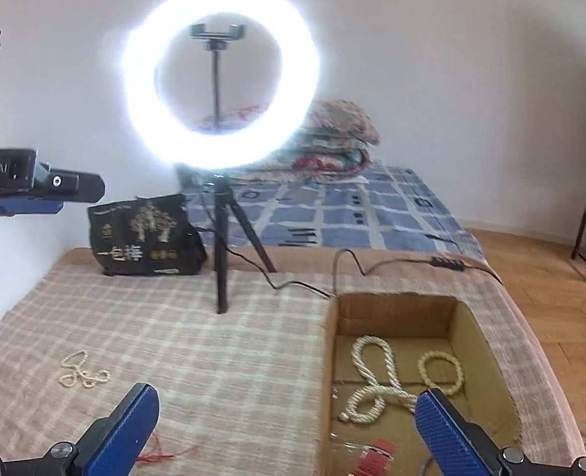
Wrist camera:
1. The point at (x=369, y=469) vs the cardboard box at (x=477, y=357), which is nearer the lens?
point at (x=369, y=469)
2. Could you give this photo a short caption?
A robot gripper reaches toward a cardboard box of cords on a checked cloth, with a glowing ring light behind.
3. what is distance of point (x=296, y=317) to the camera
(Unit: centimetres)
41.9
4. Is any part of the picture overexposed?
Yes, the ring light is so bright that it is blown out to pure white with a glow around it.
5. Can you tell if point (x=442, y=160) is more than 60 centimeters away from the camera?
Yep.
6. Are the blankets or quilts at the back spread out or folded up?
The patterned bedding at the back is folded and stacked in a pile.
7. What's the camera's distance to point (x=289, y=96)? (Unit: centimetres)
35.3
